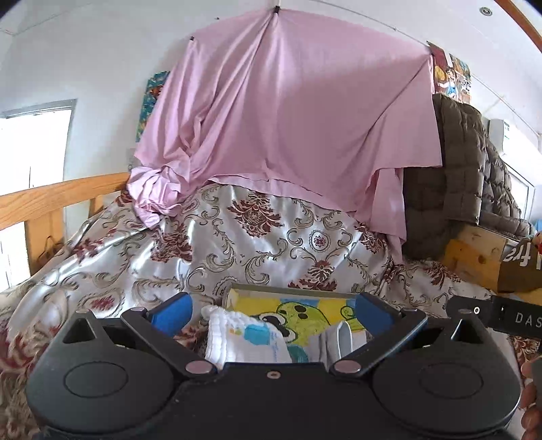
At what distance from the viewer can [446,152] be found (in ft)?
2.333

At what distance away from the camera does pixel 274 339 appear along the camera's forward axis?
35.5 cm

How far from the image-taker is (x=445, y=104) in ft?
2.341

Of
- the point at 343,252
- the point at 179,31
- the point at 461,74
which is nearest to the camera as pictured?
the point at 343,252

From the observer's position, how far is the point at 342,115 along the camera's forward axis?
1.028 metres

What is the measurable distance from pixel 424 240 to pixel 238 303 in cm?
66.7

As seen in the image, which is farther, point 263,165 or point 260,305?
point 263,165

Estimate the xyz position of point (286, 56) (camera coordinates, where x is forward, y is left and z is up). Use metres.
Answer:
(0.977, -0.055, 0.833)

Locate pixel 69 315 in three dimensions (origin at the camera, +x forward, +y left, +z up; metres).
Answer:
(0.230, 0.260, -0.104)

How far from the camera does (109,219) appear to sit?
1.784ft

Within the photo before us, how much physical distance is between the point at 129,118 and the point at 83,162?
367mm

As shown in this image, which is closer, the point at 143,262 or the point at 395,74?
the point at 143,262

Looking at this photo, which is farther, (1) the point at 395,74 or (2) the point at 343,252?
(1) the point at 395,74

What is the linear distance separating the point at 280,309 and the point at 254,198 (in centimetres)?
38.7

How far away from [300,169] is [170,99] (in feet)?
2.218

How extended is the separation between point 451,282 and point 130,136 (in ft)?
4.687

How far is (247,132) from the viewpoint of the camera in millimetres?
1008

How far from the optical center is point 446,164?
2.336 ft

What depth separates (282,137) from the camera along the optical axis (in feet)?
3.339

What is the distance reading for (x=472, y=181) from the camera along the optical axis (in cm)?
61.6

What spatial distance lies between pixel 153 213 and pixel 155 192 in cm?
11.4

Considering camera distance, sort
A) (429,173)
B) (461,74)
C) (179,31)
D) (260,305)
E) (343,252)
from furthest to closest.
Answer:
(461,74) → (179,31) → (429,173) → (343,252) → (260,305)

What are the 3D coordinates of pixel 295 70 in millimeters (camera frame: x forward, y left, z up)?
(998, -100, 753)
